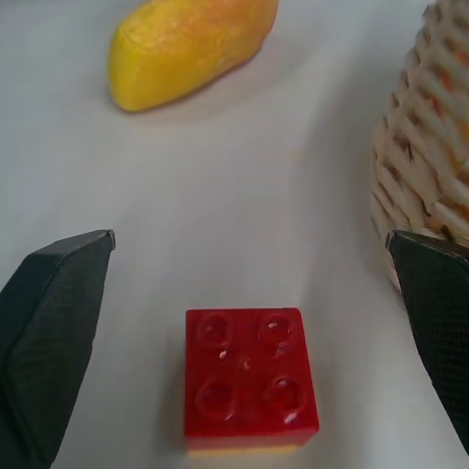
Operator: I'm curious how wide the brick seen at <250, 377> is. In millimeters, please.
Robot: 32 mm
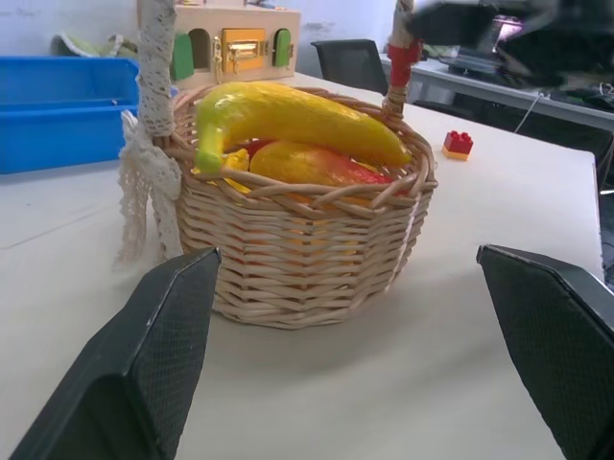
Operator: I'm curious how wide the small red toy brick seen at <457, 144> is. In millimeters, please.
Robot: 41 mm
